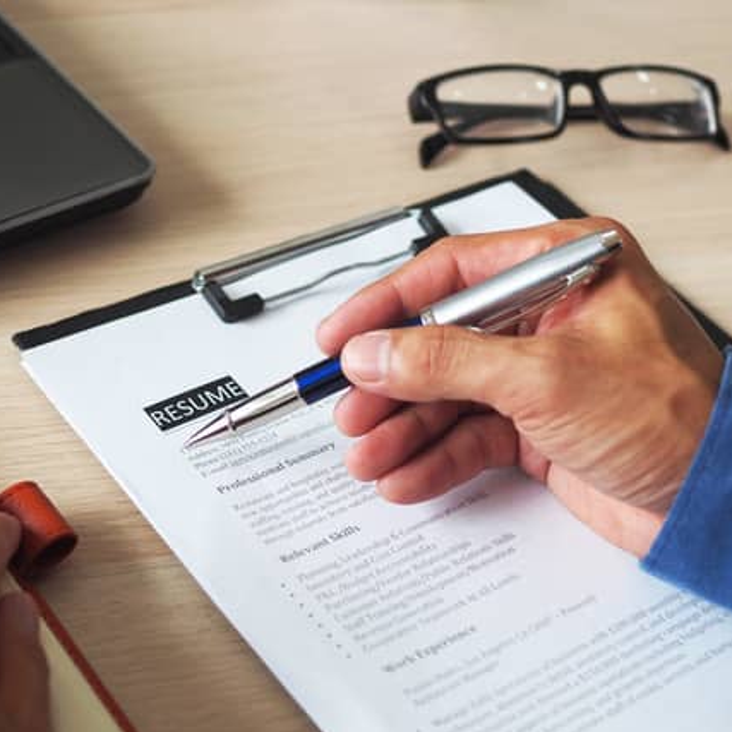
straight-line distance the clipboard metal clip near x=299, y=249 to the eyeglasses near x=549, y=108 ... 14.2 cm
the eyeglasses z distance from camera ... 72.9 cm
length (the eyeglasses) ... 12.1 cm
